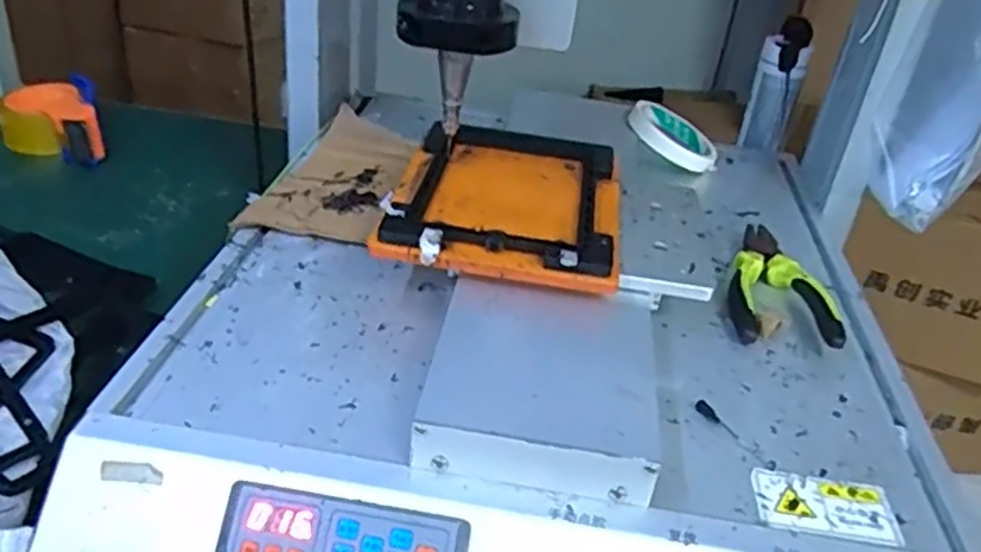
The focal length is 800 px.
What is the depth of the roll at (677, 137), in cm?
77.0
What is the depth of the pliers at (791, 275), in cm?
57.3
